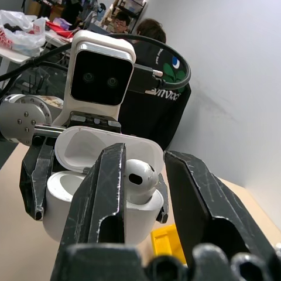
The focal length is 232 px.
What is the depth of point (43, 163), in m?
0.12
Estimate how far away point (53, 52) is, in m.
0.24
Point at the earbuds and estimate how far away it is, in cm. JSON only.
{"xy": [140, 174], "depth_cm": 10.3}
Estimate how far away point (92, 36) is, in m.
0.16
